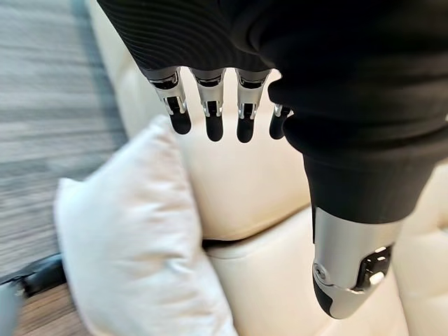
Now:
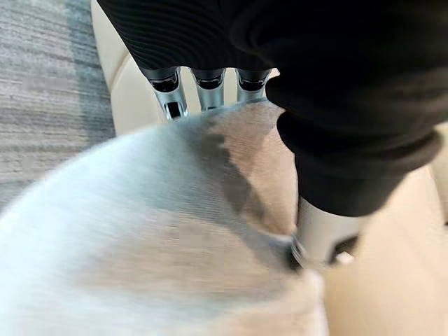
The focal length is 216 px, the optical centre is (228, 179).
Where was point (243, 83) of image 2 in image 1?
on the gripper
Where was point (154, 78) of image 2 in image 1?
on the gripper
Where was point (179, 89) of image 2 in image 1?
on the gripper
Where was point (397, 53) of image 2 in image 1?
on the gripper
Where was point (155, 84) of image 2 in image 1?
on the gripper
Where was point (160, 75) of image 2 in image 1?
on the gripper
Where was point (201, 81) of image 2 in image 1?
on the gripper
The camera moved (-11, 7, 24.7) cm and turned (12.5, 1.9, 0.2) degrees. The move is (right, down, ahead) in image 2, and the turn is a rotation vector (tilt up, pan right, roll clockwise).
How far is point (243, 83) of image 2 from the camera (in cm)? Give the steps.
Match in image 1: it moves with the camera, so can't triangulate
Depth by eye ~ 11.9 cm
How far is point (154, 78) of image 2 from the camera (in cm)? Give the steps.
Match in image 1: it moves with the camera, so can't triangulate
Depth by eye ~ 11.2 cm
